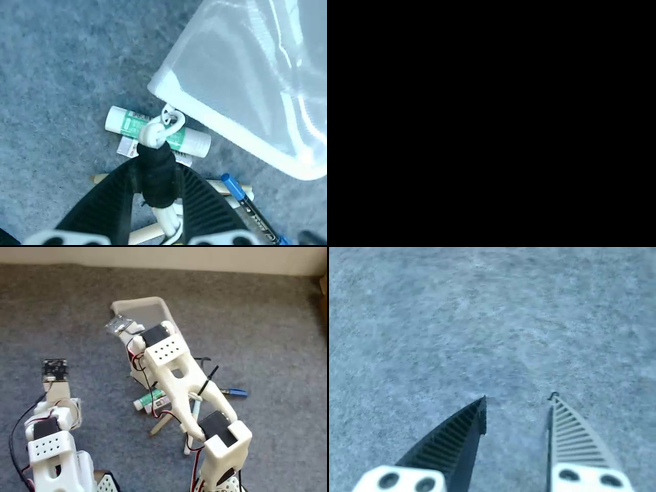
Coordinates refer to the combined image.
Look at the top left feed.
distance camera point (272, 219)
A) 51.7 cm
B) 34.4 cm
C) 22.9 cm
C
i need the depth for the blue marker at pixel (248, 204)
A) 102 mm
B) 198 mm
B
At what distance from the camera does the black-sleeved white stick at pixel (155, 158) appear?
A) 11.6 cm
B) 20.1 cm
A
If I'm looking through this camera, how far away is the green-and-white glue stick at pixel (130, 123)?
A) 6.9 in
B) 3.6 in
A
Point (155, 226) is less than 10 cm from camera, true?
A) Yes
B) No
B
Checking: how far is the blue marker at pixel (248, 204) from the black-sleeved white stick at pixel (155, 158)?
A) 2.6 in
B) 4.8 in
B
